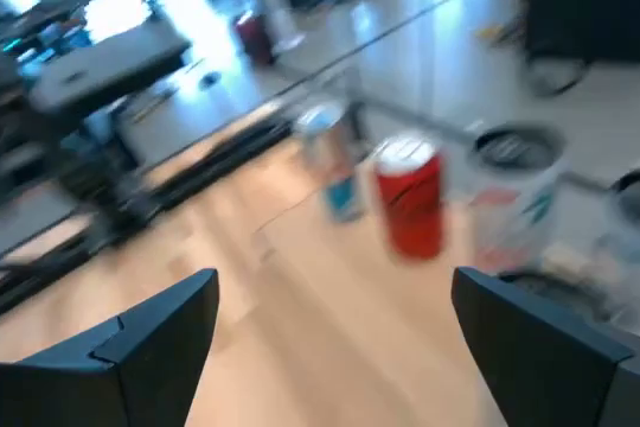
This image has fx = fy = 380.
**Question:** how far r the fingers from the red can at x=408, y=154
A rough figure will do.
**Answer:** 25 cm.

